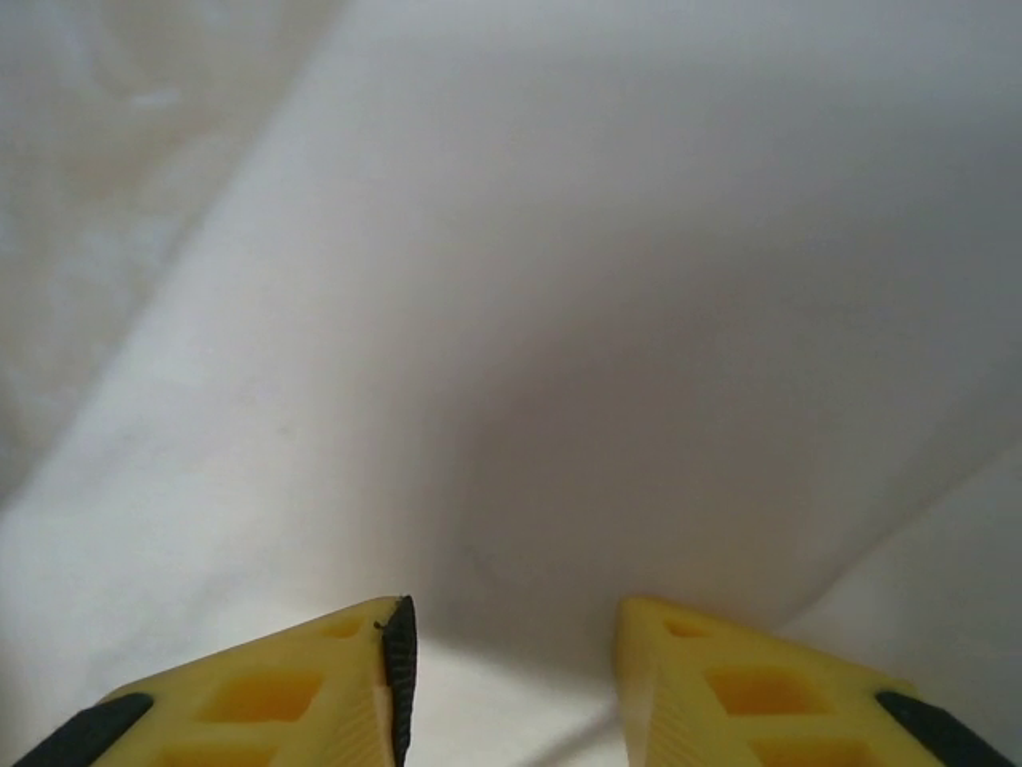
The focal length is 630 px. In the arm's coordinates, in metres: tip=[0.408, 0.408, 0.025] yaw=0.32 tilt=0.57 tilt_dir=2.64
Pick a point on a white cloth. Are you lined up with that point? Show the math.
White cloth: at (572, 307)
Going straight down, the gripper lands at: (538, 605)
Gap right in the image ~ 0.006 m
Gap up in the image ~ 0.047 m
Image right, in the arm's axes = (cos(yaw), sin(yaw)) = (cos(0.32), sin(0.32)) = (0.949, 0.315)
Image up, in the arm's axes = (-sin(yaw), cos(yaw)) = (-0.315, 0.949)
Move = gap right * image right + gap up * image up = 0.006 * (0.949, 0.315) + 0.047 * (-0.315, 0.949) = (-0.009, 0.046) m
New position = tip + move = (0.408, 0.408) + (-0.009, 0.046) = (0.399, 0.454) m
Length of the move = sqrt((-0.009)**2 + 0.046**2) = 0.047 m
Lined up (within 0.02 m)? 0.047 >= 0.02, so no
